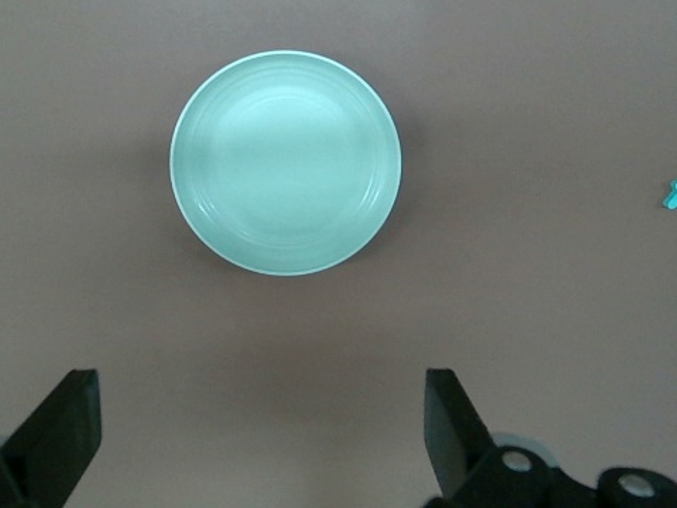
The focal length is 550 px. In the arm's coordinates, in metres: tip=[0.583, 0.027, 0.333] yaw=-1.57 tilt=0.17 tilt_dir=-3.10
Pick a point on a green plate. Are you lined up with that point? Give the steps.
Green plate: at (286, 155)
Going straight down, the gripper lands at: (283, 144)
Gap right in the image ≈ 0.003 m
Gap up in the image ≈ -0.010 m
Image right, in the arm's axes = (cos(yaw), sin(yaw)) = (cos(-1.57), sin(-1.57)) = (0.001, -1.000)
Image up, in the arm's axes = (-sin(yaw), cos(yaw)) = (1.000, 0.001)
Move = gap right × image right + gap up × image up = 0.003 × (0.001, -1.000) + (-0.010) × (1.000, 0.001) = (-0.010, -0.003) m
Goal = tip + move = (0.583, 0.027) + (-0.010, -0.003) = (0.573, 0.024) m
Distance to move = √((-0.010)² + (-0.003)²) = 0.010 m
Lined up (within 0.02 m)? 0.010 < 0.02, so yes
